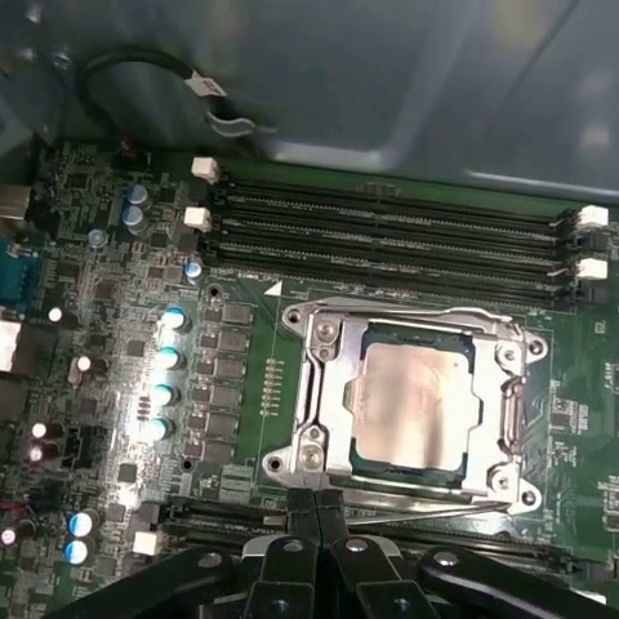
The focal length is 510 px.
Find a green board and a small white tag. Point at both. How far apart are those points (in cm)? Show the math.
Green board: pixel (611, 450), depth ≈ 19.0 cm
Small white tag: pixel (204, 87), depth ≈ 17.0 cm
Gap in the image plane ≈ 19.6 cm
Depth gap = 19.0 − 17.0 = 2.0 cm
Distance = √(gap in the image plane² + depth gap²) = √(19.6² + 2.0²) = 19.7 cm
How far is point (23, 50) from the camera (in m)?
0.147
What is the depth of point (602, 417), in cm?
19.2
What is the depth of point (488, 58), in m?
0.139
